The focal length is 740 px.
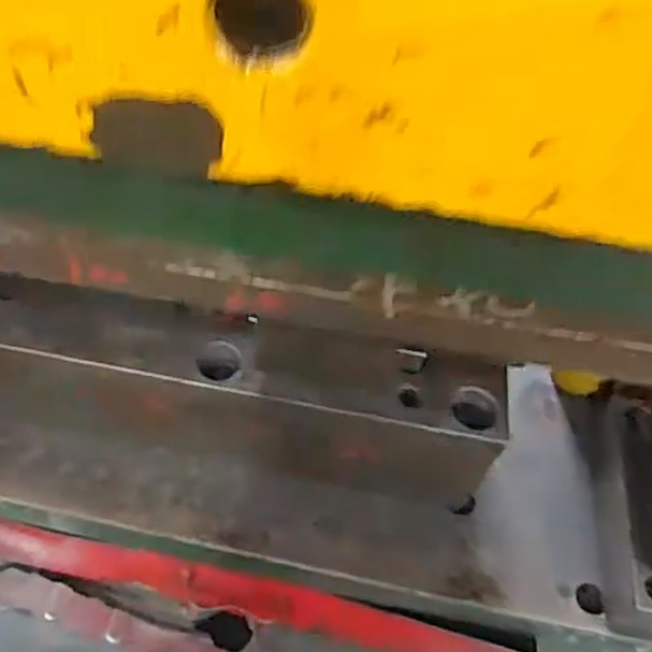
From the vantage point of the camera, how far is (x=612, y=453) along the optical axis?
1.842 ft

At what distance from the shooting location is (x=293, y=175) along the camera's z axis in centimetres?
20.4

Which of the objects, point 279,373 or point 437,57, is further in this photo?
point 279,373

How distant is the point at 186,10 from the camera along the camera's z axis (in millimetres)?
166

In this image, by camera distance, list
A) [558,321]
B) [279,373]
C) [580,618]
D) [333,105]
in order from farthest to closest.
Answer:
[580,618] > [279,373] > [558,321] > [333,105]

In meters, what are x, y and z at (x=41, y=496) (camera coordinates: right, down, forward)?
(-0.205, 0.123, 0.503)

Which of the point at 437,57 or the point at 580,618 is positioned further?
the point at 580,618

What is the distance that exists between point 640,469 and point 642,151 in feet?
1.33

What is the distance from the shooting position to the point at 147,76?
18.2 cm

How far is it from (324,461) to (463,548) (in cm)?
11.3

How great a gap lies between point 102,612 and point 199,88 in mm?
492

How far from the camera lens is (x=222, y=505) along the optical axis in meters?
0.54

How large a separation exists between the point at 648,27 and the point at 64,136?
143 millimetres

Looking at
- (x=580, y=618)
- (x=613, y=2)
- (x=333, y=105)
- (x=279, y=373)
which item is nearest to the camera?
(x=613, y=2)

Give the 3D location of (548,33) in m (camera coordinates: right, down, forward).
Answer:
(0.045, -0.061, 0.165)

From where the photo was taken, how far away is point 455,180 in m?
0.20

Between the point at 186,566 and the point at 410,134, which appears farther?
the point at 186,566

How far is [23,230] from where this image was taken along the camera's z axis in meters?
0.28

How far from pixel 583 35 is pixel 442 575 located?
0.43 m

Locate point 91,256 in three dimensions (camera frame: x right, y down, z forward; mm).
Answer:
(-98, -29, 293)

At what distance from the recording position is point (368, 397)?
47.1 cm

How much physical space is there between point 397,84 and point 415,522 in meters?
0.40

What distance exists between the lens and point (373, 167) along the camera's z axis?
0.656 ft
